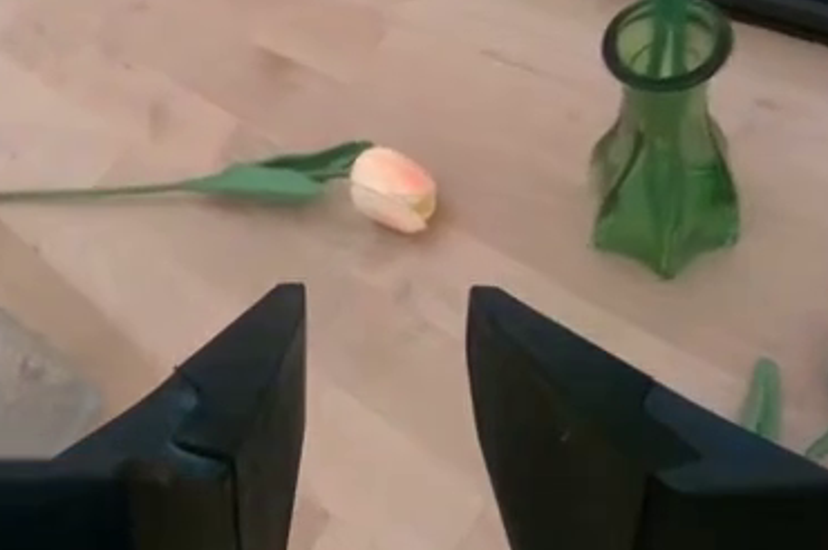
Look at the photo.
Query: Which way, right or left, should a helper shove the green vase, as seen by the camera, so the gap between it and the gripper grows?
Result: Right.
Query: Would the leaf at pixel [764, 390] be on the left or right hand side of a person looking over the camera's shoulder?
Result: Right.
